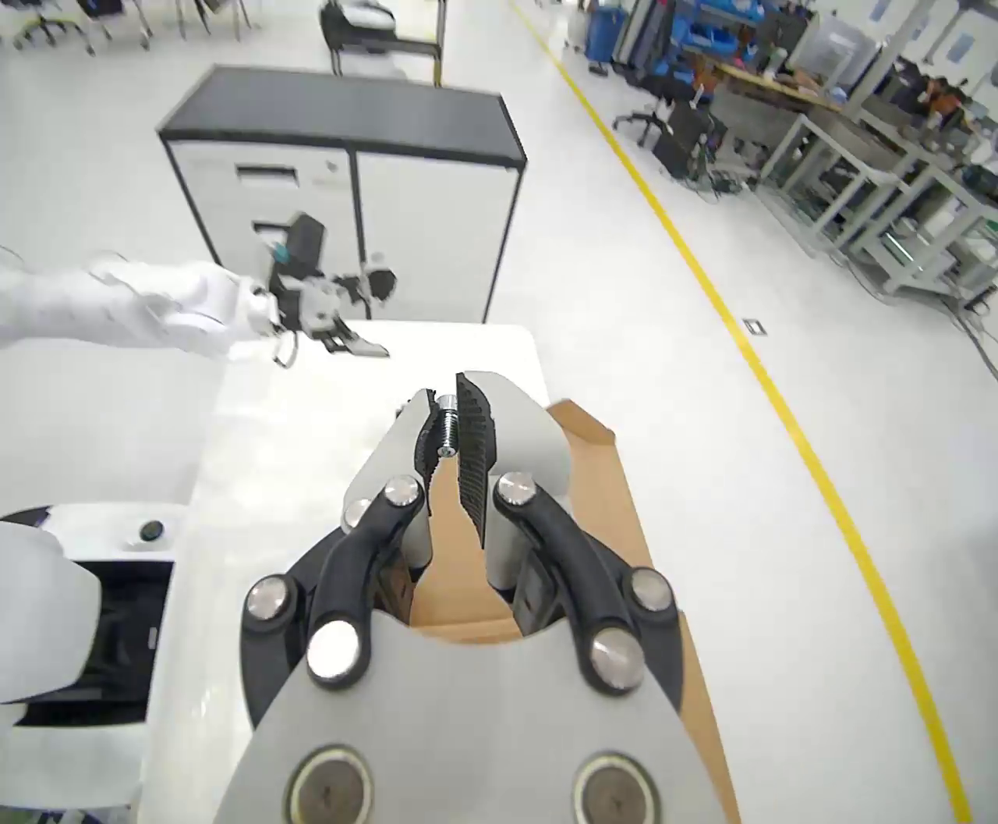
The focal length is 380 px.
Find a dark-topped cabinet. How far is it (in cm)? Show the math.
Pixel: (345, 187)
Edges: (171, 166), (512, 216)
Size in pixels = √((512 - 171)² + (216 - 166)²) = 345 px
Actual size ≈ 73.1 cm
Distance from the camera = focal length · actual size / size in pixels = 380 · 73.1 / 345 = 80.5 cm
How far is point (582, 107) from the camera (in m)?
3.388
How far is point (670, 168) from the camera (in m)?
2.919
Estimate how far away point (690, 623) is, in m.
1.194
